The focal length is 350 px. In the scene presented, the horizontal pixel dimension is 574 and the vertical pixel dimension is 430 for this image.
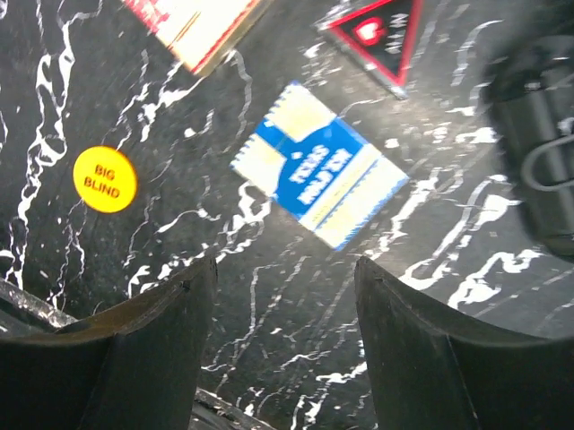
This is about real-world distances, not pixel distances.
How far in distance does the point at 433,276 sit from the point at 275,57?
183mm

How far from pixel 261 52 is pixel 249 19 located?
2.0 cm

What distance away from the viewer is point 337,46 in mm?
215

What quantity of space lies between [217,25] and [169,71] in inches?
2.00

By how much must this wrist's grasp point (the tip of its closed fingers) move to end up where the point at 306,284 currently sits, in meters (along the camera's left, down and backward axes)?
(-0.016, 0.030, -0.115)

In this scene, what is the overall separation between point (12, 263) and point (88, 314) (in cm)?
7.7

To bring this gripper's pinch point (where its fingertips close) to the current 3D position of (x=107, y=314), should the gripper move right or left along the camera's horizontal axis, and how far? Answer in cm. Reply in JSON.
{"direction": "left", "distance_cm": 4.3}

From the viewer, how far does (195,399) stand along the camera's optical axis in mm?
312

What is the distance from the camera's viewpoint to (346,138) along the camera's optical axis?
21.0 cm

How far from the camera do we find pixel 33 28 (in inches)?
9.32

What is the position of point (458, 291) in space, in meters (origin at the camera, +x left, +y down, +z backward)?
(-0.122, 0.052, -0.249)

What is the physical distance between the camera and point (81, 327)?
75mm

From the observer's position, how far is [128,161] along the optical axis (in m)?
0.255

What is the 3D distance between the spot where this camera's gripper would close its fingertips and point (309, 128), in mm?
98

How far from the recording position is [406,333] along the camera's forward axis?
3.34 inches

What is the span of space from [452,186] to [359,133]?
0.233 feet

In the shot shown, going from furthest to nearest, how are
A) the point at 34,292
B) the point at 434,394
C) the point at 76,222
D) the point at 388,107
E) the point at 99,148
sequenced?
the point at 34,292, the point at 76,222, the point at 99,148, the point at 388,107, the point at 434,394

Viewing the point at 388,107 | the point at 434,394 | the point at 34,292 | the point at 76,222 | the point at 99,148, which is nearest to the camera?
the point at 434,394

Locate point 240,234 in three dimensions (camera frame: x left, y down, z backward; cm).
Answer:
(3.4, 1.2, -26.0)

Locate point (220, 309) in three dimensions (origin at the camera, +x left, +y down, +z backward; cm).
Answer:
(5.4, 7.3, -28.1)

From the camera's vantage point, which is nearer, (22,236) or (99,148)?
(99,148)

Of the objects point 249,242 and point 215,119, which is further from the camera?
point 249,242

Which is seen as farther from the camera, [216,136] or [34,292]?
[34,292]

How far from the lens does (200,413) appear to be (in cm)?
31.4

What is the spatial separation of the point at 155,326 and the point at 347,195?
15.8cm

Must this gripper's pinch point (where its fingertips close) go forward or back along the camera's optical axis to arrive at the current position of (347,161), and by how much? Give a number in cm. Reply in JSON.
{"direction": "forward", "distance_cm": 6.5}

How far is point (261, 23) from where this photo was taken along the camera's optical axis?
0.713ft
